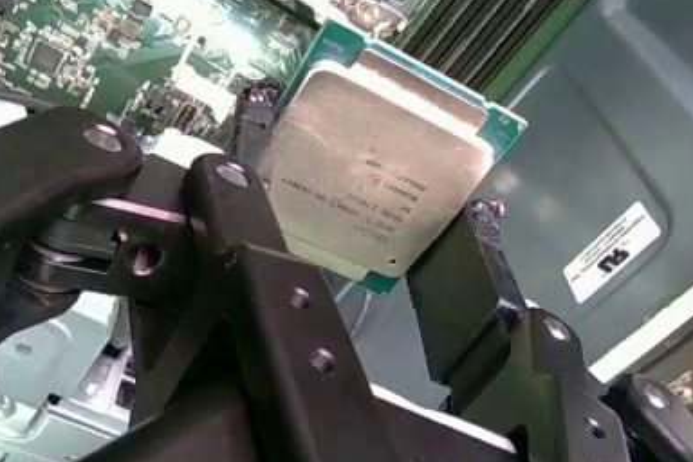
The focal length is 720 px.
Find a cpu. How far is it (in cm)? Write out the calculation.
Location: (390, 177)
Endpoints: (278, 114), (457, 212)
Size in the image = sqrt((457 - 278)^2 + (212 - 114)^2) = 204 px
Physical size: about 4.3 cm
Distance = focal length * physical size / size in the image = 720 * 4.3 / 204 = 15.2 cm
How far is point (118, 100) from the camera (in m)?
0.295
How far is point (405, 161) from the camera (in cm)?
14.4
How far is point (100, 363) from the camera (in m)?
0.299
